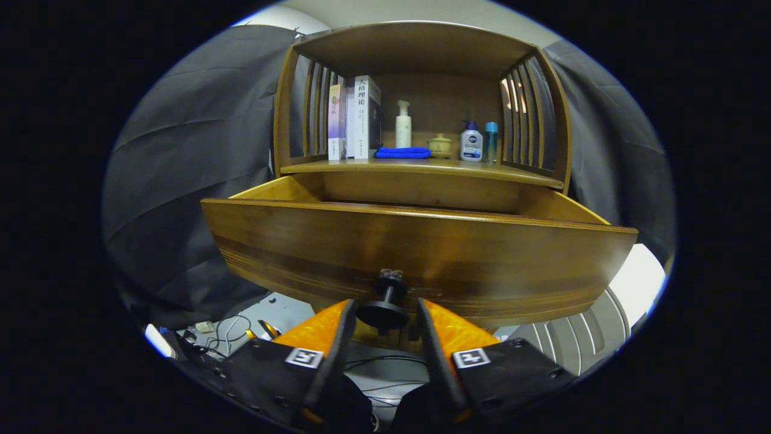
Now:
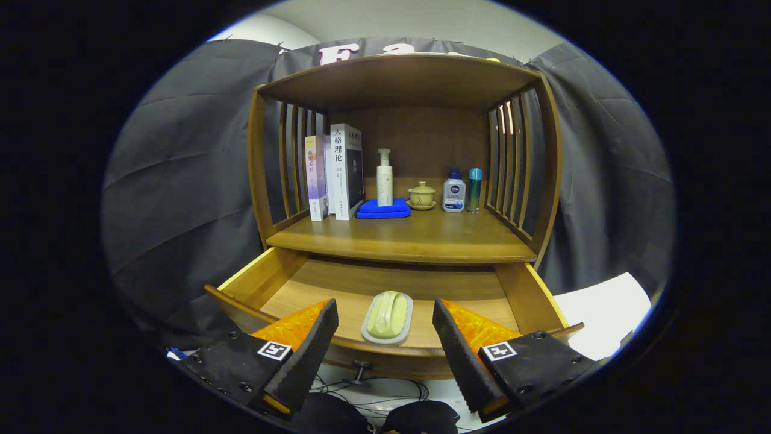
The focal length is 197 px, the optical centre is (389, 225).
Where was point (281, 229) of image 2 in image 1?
[297, 163]
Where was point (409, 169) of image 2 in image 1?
[427, 126]
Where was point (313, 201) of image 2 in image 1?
[332, 140]
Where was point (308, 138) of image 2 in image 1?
[333, 87]
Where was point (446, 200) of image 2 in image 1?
[464, 149]
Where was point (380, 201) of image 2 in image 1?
[399, 145]
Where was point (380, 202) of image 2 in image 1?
[399, 146]
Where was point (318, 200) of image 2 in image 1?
[338, 140]
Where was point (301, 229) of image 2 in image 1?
[319, 164]
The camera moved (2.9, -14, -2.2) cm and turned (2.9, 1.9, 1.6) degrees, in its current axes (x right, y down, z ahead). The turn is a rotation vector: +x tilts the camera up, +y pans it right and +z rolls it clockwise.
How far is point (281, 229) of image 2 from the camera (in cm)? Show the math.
In image 1: (297, 163)
Lens distortion: too large to triangulate
Depth by eye ≈ 41.1 cm
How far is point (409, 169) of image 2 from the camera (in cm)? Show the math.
In image 1: (427, 126)
Lens distortion: too large to triangulate
Depth by eye ≈ 59.8 cm
